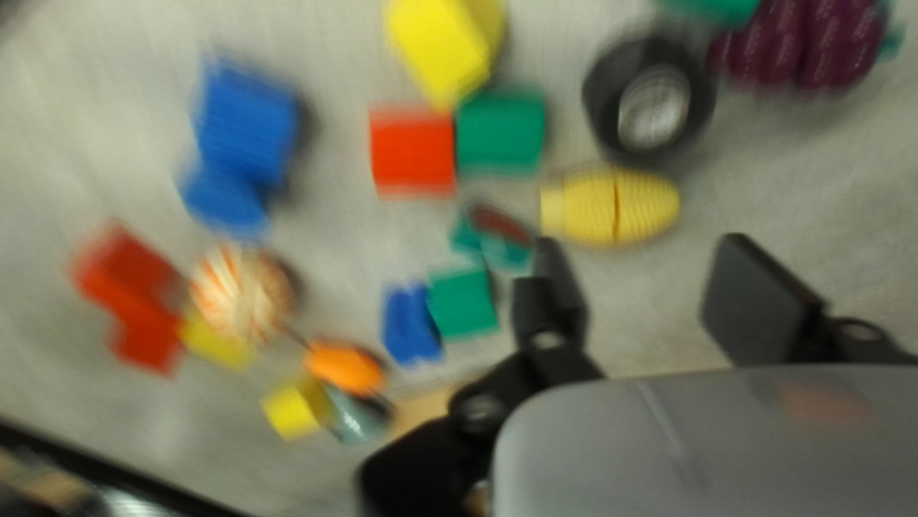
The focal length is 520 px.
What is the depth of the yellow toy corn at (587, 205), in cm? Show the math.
Physical size ≈ 7.7 cm
Opposite edges: (539, 200), (677, 216)
Apparent size = √((677 - 539)² + (216 - 200)²) = 139 px
Distance = focal length × physical size / apparent size = 520 × 7.7 / 139 = 28.8 cm
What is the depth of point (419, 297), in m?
0.345
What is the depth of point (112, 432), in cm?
50.3
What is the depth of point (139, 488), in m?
0.552
